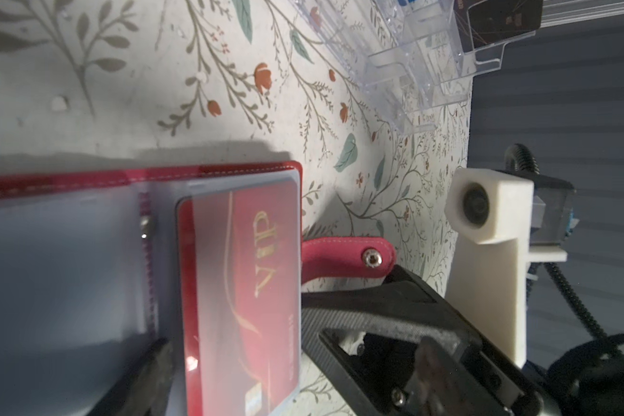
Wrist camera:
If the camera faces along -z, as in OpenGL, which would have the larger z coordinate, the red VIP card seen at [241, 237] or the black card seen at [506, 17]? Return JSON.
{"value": "the red VIP card"}
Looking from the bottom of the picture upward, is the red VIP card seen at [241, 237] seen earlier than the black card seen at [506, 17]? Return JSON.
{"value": "yes"}
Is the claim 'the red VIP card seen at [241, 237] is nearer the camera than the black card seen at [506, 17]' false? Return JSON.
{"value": "no"}
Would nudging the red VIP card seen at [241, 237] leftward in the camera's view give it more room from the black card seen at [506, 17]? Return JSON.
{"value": "yes"}
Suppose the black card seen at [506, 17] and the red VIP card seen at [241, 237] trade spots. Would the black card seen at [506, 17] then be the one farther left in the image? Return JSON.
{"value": "yes"}
